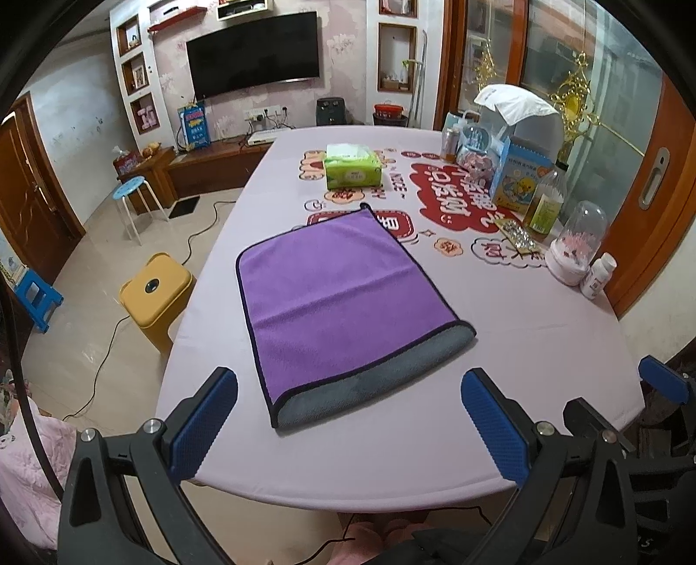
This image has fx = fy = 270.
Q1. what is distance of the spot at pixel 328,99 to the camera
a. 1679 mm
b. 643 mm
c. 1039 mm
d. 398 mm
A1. a

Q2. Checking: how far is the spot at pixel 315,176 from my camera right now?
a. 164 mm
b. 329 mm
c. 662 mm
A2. c

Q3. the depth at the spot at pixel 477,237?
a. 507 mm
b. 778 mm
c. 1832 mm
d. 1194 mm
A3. a

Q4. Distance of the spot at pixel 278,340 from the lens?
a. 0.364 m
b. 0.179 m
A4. a

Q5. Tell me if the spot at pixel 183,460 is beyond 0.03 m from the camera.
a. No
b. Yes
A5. b

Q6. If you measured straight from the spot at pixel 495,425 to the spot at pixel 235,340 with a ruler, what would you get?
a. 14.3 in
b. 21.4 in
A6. a

